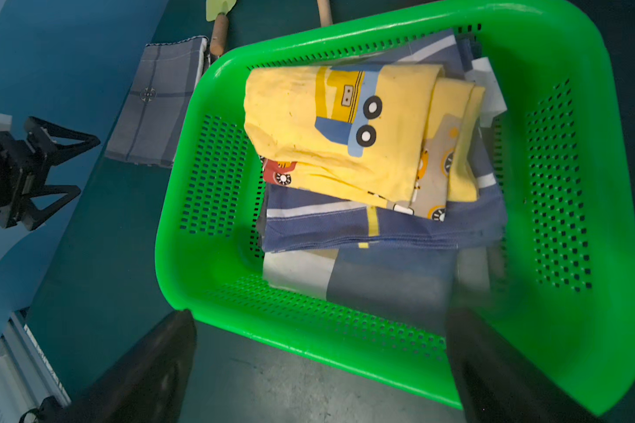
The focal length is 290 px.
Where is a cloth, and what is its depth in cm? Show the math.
Position in the image: (148, 128)
Endpoints: (136, 163), (175, 43)
Size in the image = √((175 - 136)² + (163 - 43)²) = 126 px
True size ≈ 22.0 cm
Distance from the camera = focal length × true size / size in the image = 290 × 22.0 / 126 = 50.6 cm
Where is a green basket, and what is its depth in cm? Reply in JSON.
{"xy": [577, 323], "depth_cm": 17.5}
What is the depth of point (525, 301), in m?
0.234
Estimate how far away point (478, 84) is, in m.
0.226
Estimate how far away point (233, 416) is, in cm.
32.8
